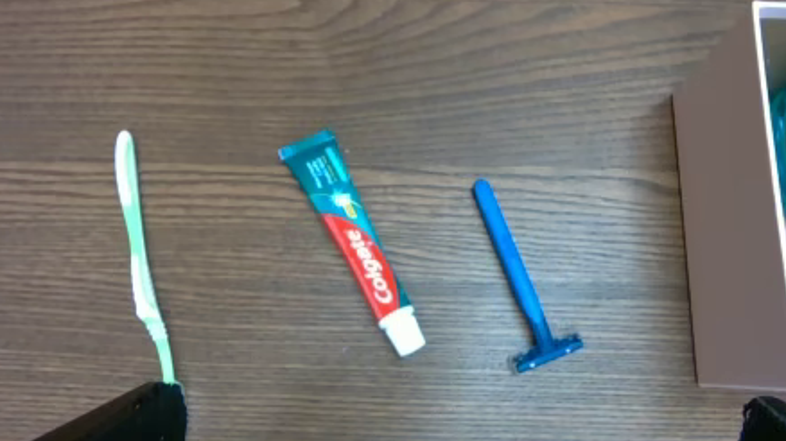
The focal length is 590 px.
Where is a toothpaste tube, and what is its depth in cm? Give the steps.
Position in the image: (311, 156)
Opposite edges: (303, 140), (422, 344)
Size in the image = √((422 - 303)² + (344 - 140)²) = 236 px
Actual size ≈ 14.2 cm
Depth = focal length × actual size / size in the image = 590 × 14.2 / 236 = 35.5 cm
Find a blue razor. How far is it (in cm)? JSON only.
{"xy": [551, 346], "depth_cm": 32.8}
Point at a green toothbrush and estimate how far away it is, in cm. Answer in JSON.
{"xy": [148, 314], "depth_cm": 32.4}
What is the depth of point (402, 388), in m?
0.33
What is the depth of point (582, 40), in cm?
39.1
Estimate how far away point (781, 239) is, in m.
0.25
